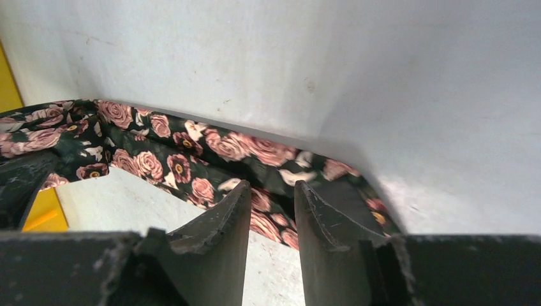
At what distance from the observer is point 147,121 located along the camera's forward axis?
20.2cm

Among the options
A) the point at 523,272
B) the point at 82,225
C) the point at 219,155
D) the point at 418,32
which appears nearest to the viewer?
the point at 523,272

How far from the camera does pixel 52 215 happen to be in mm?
353

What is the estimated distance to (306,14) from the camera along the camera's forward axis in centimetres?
12.8

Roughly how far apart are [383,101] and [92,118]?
0.714 ft

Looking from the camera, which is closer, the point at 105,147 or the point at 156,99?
the point at 156,99

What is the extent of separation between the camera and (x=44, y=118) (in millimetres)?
199

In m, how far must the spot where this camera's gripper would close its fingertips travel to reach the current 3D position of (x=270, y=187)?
0.02

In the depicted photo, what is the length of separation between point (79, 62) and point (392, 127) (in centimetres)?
24.0

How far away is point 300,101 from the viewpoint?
148 millimetres

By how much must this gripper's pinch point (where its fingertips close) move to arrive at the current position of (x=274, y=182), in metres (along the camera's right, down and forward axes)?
(0.002, 0.000, 0.018)

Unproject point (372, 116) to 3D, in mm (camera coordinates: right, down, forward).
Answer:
(49, -18, 133)

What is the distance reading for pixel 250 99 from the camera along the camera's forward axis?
6.34 inches

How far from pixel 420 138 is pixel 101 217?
346 millimetres

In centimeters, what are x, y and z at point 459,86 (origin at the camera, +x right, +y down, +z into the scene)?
(7.7, -2.8, 11.3)

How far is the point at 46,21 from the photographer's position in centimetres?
21.7

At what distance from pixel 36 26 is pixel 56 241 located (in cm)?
28.1

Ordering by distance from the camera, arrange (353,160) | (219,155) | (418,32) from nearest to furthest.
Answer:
(418,32) < (353,160) < (219,155)

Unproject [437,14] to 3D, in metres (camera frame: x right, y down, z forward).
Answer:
(0.065, -0.054, 0.106)

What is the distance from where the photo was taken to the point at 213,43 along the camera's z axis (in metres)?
0.16

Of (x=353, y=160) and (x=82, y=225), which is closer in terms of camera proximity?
(x=353, y=160)

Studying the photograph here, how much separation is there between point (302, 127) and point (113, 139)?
0.536 ft

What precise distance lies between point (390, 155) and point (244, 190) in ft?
0.24

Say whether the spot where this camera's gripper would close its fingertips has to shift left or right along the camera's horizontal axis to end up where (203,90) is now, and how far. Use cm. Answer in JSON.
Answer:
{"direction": "left", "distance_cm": 4.3}

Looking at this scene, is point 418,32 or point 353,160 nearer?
point 418,32

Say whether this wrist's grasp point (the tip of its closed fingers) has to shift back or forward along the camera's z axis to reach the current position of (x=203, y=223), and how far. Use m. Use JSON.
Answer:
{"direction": "back", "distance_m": 0.061}

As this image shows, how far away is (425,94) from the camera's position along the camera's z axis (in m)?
0.12
